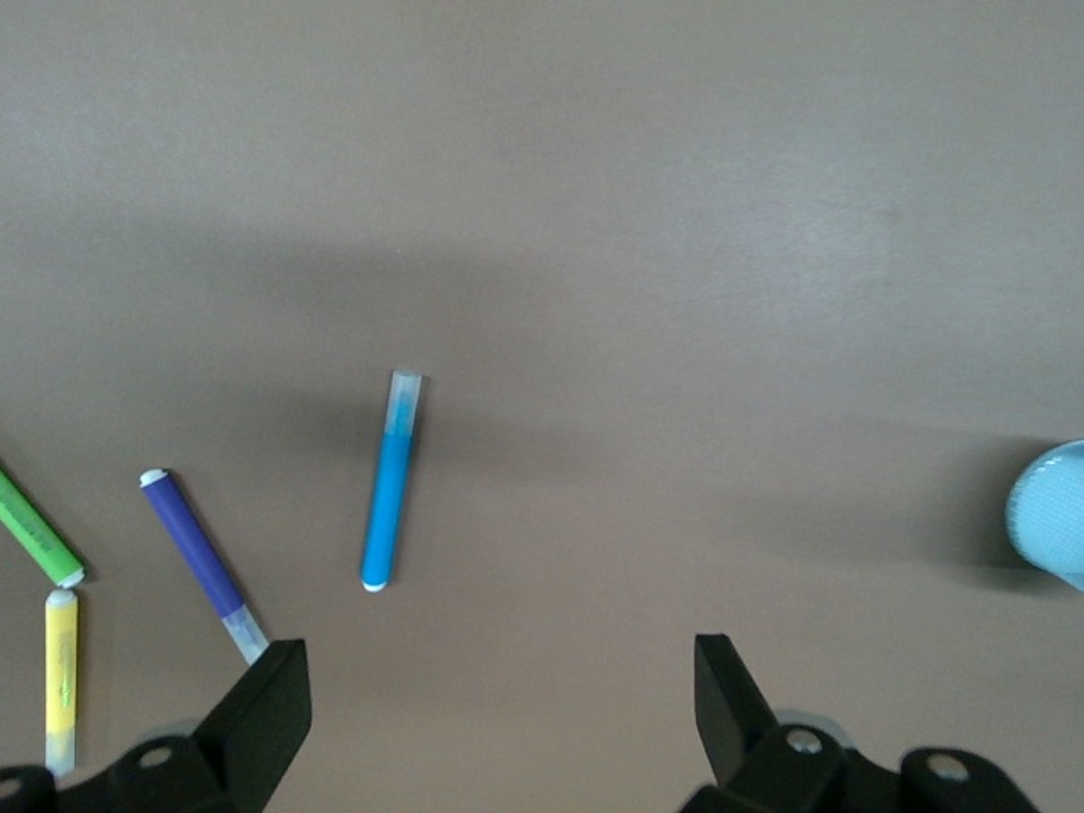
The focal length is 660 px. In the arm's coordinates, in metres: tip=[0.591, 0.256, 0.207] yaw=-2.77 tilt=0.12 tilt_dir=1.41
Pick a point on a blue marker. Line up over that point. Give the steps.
Blue marker: pixel (388, 497)
Where the gripper would land: (546, 433)
Offset right in the picture ~ -0.088 m
Offset up in the picture ~ -0.034 m
Picture right, in the arm's axes = (cos(yaw), sin(yaw)) = (cos(-2.77), sin(-2.77)) = (-0.932, -0.363)
Picture up, in the arm's axes = (-sin(yaw), cos(yaw)) = (0.363, -0.932)
Move = offset right * picture right + offset up * picture up = -0.088 * (-0.932, -0.363) + (-0.034) * (0.363, -0.932) = (0.070, 0.064) m
Target = tip + move = (0.591, 0.256) + (0.070, 0.064) = (0.661, 0.320) m
Length of the move = sqrt(0.070**2 + 0.064**2) = 0.095 m
Lined up already (within 0.02 m)? 0.095 >= 0.02, so no
